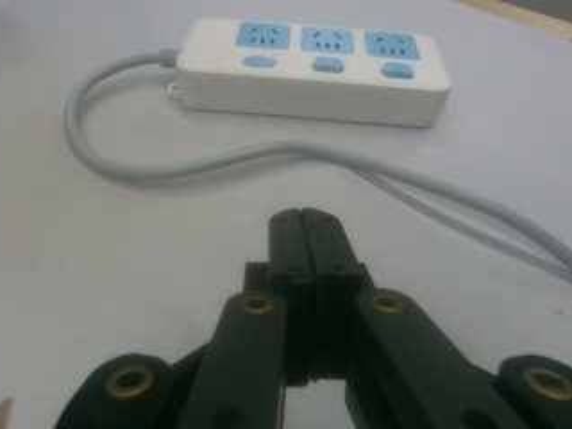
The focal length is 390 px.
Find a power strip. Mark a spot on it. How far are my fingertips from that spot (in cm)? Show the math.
Where the fingertips would meet: pixel (296, 237), depth ≈ 11.2 cm
Power strip: pixel (336, 74), depth ≈ 23.1 cm
Forward = object depth − fingertip depth = 23.1 − 11.2 = 11.9 cm
Right of the fingertips ≈ 3.4 cm
Down from the fingertips ≈ -9.0 cm
Total distance = √(forward² + right² + down²) = √(11.9² + 3.4² + (-9.0)²) = 15.3 cm
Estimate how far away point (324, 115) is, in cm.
24.4
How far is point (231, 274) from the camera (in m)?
0.174
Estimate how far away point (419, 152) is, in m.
0.233
